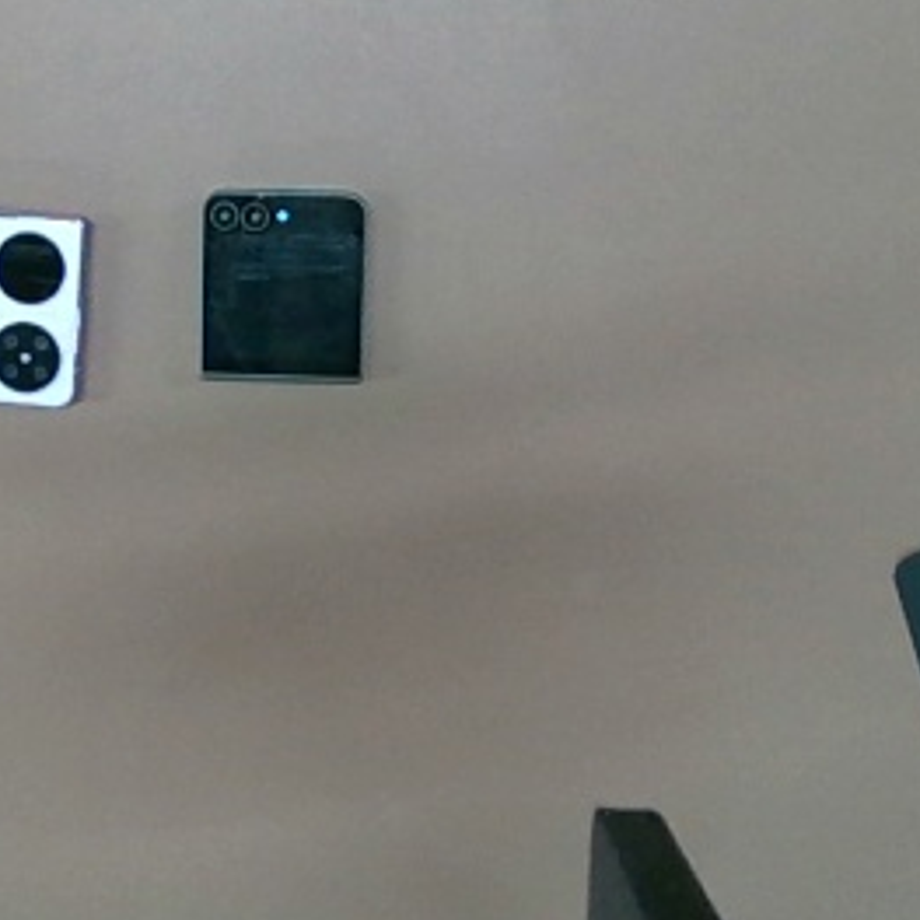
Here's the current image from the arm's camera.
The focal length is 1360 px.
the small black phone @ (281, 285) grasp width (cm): 7.0
